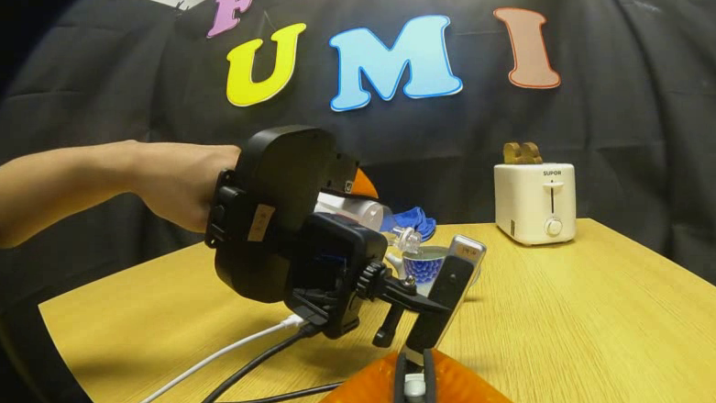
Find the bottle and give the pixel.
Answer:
(359, 210)

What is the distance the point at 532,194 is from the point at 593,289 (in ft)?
0.764

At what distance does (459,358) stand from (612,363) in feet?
0.435

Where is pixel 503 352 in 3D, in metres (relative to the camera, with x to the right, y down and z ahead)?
(0.117, 0.143, 0.193)

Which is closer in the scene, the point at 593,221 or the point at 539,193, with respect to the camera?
the point at 539,193

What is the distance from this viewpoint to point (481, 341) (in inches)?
8.56

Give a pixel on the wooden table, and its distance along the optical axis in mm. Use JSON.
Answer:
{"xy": [602, 330], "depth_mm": 174}

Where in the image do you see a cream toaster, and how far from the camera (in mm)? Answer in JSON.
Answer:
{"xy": [535, 203], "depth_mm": 438}

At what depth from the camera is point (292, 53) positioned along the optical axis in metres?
0.766

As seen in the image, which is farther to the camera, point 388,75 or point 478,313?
point 388,75

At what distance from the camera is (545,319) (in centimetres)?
22.3

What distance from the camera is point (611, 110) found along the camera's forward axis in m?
0.524

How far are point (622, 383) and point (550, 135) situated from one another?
0.679 metres

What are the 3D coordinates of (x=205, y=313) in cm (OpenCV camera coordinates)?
(-21.9, 16.5, 34.2)

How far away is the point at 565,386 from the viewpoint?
0.128m

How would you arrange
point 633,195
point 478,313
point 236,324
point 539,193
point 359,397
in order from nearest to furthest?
point 359,397, point 478,313, point 236,324, point 539,193, point 633,195

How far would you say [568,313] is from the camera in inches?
8.70

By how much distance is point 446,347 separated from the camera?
22.0 cm

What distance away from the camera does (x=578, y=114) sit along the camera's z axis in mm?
573

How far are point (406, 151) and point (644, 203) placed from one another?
665 mm
